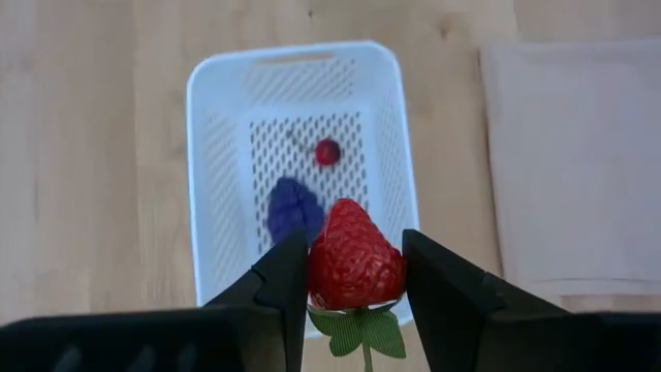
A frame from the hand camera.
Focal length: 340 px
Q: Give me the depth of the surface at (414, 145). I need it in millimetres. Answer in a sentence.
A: The z-distance from the camera to the surface at (414, 145) is 311 mm.
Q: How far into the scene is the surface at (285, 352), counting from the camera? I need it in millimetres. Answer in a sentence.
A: In this image, the depth of the surface at (285, 352) is roughly 61 mm.
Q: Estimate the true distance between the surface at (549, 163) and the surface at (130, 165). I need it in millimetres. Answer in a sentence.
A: The surface at (130, 165) lies at a distance from the surface at (549, 163) of about 390 mm.
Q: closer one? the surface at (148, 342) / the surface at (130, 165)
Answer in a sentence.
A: Of the surface at (148, 342) and the surface at (130, 165), the one in front from the camera's view is the surface at (148, 342).
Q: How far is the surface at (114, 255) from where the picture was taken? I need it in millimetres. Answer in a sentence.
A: The surface at (114, 255) lies at roughly 302 mm from the camera.
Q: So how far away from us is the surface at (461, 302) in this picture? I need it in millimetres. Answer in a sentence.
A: The estimated depth of the surface at (461, 302) from the camera is 68 mm.
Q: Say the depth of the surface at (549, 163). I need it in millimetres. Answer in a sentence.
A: Relative to the camera, the surface at (549, 163) sits at a depth of 305 mm.
